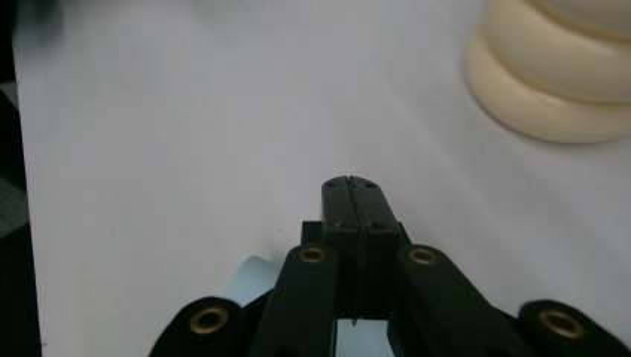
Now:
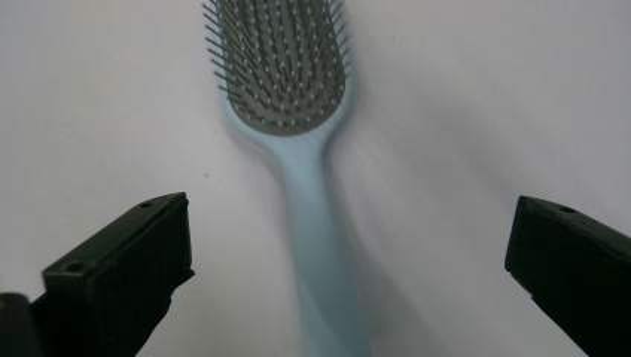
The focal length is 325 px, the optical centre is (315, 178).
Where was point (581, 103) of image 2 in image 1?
out of view
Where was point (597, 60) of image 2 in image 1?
out of view
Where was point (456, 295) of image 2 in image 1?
out of view
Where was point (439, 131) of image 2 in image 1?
out of view
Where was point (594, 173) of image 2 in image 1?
out of view
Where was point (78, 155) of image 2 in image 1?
out of view
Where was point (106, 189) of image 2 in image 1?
out of view
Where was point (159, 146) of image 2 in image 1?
out of view
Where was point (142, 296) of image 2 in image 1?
on the gripper
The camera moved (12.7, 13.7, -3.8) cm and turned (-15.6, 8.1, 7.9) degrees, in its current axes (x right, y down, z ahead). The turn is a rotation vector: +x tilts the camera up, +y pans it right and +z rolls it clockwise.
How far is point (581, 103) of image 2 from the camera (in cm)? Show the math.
Match in image 1: out of view, so can't triangulate
Depth by eye ≈ 18.0 cm
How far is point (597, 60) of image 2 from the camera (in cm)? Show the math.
Match in image 1: out of view, so can't triangulate
Depth by eye ≈ 18.4 cm
